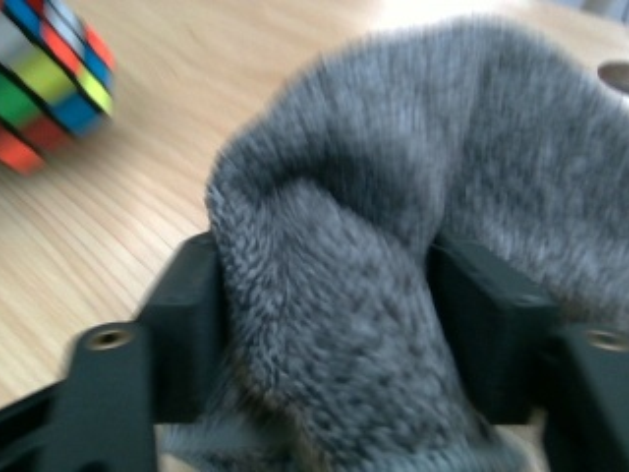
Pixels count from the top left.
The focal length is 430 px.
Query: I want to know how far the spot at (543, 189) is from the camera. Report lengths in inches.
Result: 4.6 in
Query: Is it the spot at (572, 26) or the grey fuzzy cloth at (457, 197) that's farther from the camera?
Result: the spot at (572, 26)
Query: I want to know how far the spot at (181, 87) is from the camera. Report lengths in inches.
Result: 10.3 in
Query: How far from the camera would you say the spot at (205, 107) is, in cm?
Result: 25.1 cm
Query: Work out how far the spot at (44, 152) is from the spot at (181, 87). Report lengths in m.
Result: 0.096 m
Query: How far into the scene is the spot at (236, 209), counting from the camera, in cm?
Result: 9.1 cm
